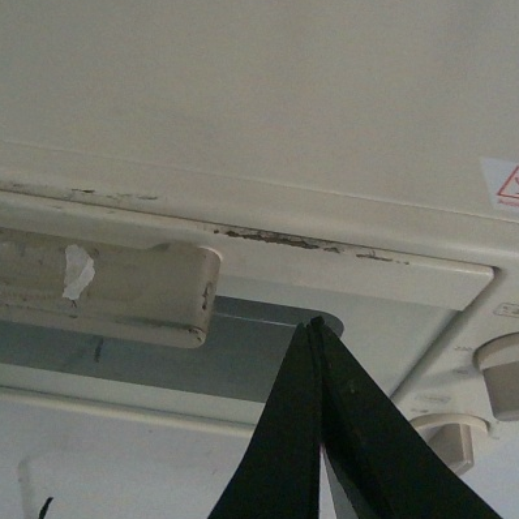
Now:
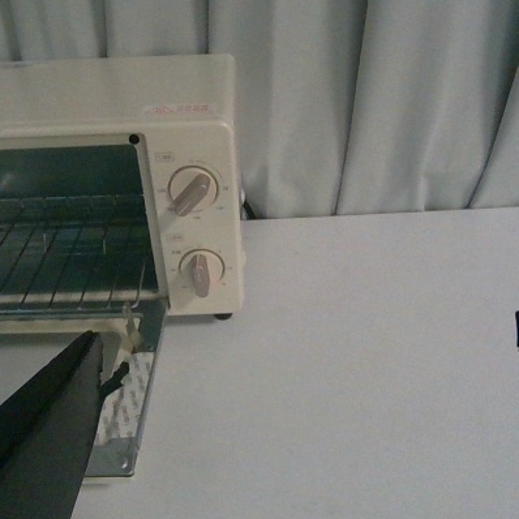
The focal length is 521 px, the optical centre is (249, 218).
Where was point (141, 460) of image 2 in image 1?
out of view
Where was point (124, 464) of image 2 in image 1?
out of view
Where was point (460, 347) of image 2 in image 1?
out of view
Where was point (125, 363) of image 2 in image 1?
out of view
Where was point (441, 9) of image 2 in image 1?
out of view
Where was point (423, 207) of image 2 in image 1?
out of view
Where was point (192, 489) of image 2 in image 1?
out of view
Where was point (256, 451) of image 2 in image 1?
out of view
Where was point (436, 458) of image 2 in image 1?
out of view
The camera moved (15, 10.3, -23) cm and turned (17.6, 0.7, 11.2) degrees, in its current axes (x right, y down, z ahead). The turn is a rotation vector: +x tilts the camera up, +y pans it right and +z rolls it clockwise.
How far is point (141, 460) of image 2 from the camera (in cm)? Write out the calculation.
Match in image 1: out of view, so can't triangulate
Estimated depth: about 36.7 cm
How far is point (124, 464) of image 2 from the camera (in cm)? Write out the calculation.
Match in image 1: out of view, so can't triangulate
Estimated depth: about 32.7 cm
